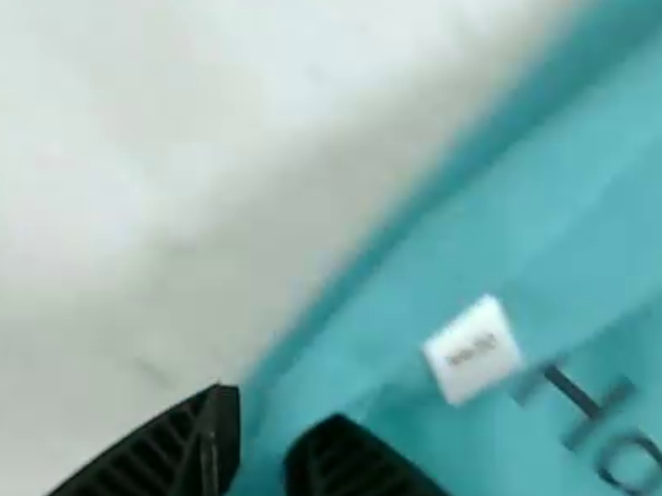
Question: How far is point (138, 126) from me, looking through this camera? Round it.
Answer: 6 inches.

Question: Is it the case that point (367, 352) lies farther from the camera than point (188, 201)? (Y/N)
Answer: N.

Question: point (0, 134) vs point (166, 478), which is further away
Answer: Point (0, 134).

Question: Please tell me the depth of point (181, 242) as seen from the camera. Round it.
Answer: 7 inches.

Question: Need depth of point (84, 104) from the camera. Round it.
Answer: 6 inches.

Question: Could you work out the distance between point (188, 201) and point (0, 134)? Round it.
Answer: 2 inches.

